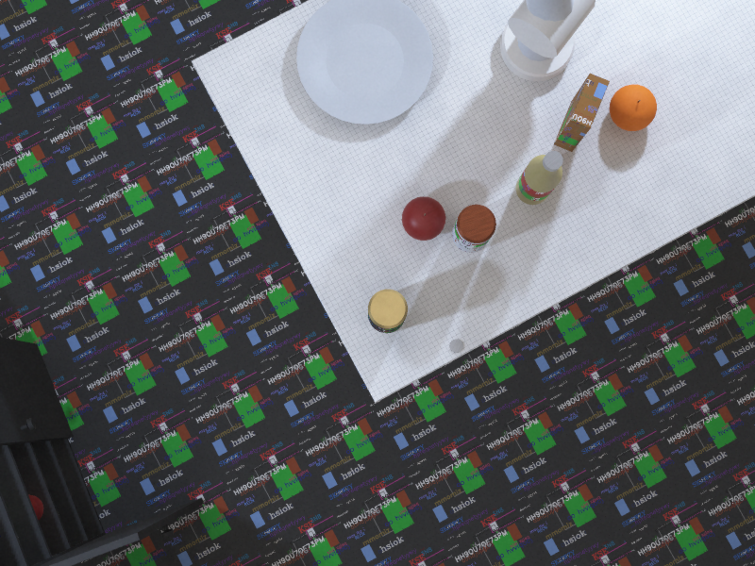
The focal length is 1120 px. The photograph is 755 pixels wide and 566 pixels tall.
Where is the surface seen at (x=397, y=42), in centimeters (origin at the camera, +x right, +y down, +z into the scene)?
(3.7, -43.4, 203.1)

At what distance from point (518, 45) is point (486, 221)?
1.138 ft

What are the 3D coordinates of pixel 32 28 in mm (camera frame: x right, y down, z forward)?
(-891, -657, 2904)

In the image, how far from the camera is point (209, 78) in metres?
2.025

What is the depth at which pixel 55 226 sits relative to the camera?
284.7 centimetres

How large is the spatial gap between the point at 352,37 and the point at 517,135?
34.7cm

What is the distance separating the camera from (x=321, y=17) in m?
2.018

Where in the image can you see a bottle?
[540,177]

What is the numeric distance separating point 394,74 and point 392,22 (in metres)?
0.097

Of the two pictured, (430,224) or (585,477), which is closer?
(430,224)

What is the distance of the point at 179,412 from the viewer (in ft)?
9.179

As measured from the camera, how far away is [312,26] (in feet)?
6.613

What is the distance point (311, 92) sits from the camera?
6.561ft

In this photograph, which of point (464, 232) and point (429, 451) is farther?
point (429, 451)

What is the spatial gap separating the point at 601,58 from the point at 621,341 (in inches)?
38.82

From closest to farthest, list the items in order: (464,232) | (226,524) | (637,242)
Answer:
(464,232)
(637,242)
(226,524)

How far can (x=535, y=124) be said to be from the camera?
79.52 inches

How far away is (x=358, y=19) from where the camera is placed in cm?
203.2
